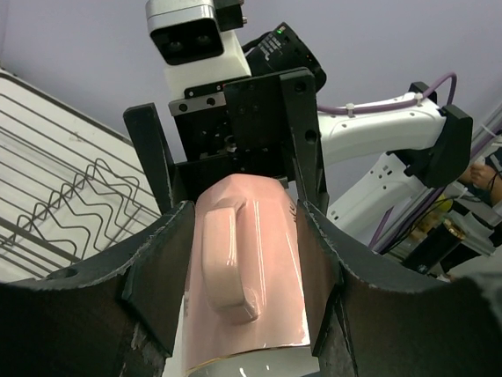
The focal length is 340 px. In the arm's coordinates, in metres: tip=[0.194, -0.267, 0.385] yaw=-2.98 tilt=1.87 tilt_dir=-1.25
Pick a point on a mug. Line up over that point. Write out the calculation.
Mug: at (244, 315)
Where the gripper would land: (233, 240)
Offset right in the picture ≈ 0.017 m
Offset up in the picture ≈ -0.018 m
Picture right, in the arm's axes = (cos(yaw), sin(yaw)) = (cos(-2.98), sin(-2.98)) = (-0.987, -0.161)
Picture up, in the arm's axes = (-sin(yaw), cos(yaw)) = (0.161, -0.987)
Move = offset right × picture right + offset up × picture up = 0.017 × (-0.987, -0.161) + (-0.018) × (0.161, -0.987) = (-0.020, 0.015) m
New position = tip + move = (0.194, -0.267) + (-0.020, 0.015) = (0.174, -0.252) m
Length of the move = √((-0.020)² + 0.015²) = 0.025 m
Lined up before the move (within 0.02 m)? 0.025 ≥ 0.02, so no
